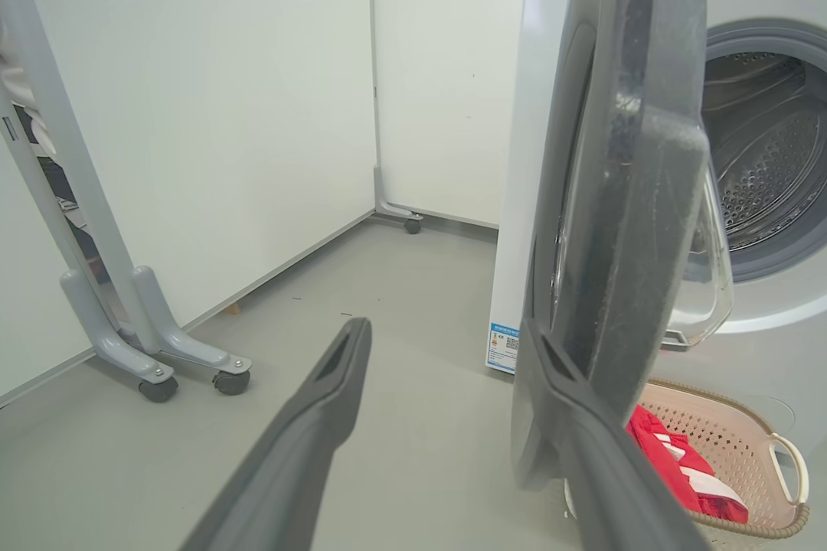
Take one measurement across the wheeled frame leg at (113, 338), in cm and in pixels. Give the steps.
True size ≈ 29.1 cm
Endpoints: (60, 281), (168, 398)
Size in pixels = √((168 - 60)² + (398 - 281)²) = 159 px
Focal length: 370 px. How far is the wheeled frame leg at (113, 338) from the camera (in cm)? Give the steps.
Depth = focal length × true size / size in pixels = 370 × 29.1 / 159 = 67.7 cm
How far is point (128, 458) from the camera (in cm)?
59.0
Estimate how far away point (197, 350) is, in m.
0.737
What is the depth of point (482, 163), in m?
1.227
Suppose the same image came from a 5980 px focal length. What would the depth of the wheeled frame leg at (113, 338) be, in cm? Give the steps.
Depth = focal length × true size / size in pixels = 5980 × 29.1 / 159 = 1094.5 cm
